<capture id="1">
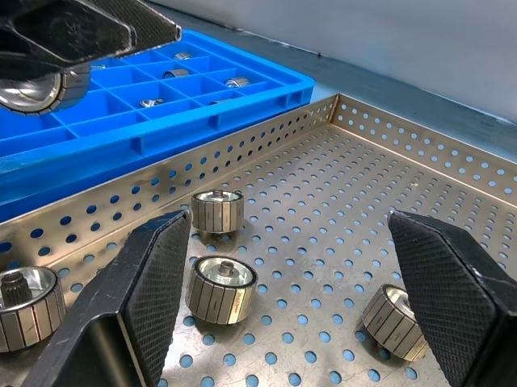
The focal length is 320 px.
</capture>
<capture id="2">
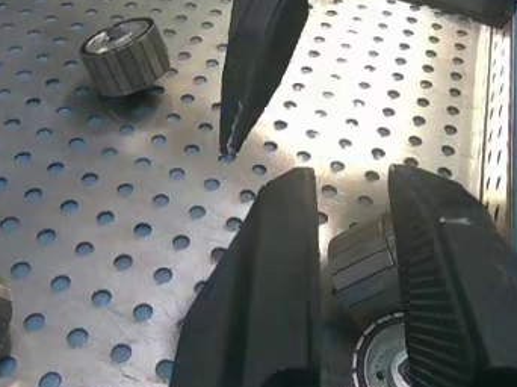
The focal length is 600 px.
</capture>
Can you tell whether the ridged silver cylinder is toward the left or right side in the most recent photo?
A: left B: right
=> A
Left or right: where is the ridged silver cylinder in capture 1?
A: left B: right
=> B
